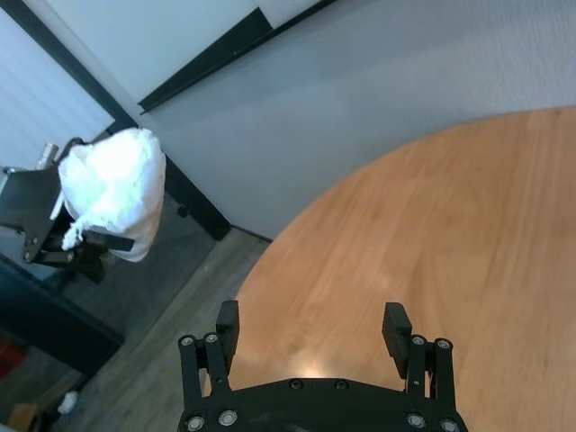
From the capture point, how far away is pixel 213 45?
85.3cm

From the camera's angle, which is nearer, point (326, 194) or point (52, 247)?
point (52, 247)

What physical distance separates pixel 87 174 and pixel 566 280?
1.161ft

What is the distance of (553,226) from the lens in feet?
1.088

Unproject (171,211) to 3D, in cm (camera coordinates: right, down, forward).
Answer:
(-92.5, -4.9, 281.8)

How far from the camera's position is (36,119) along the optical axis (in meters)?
1.837

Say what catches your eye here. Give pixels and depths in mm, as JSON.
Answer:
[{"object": "sandbag", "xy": [115, 189], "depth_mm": 156}]

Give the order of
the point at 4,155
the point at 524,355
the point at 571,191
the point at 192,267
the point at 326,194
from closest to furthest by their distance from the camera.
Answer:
the point at 524,355 < the point at 571,191 < the point at 326,194 < the point at 4,155 < the point at 192,267

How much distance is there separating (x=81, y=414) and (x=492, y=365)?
2597mm

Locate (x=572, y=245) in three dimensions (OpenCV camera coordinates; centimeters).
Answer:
(25.0, 2.4, 30.9)

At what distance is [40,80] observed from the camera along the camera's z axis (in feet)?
5.981

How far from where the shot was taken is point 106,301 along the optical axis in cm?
323.6

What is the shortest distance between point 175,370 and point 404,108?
5.988ft

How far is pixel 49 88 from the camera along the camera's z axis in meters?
1.849

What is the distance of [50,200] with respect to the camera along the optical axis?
0.754 ft

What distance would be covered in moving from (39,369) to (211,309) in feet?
6.242

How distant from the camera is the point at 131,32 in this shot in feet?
3.808

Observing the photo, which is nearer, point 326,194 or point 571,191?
point 571,191
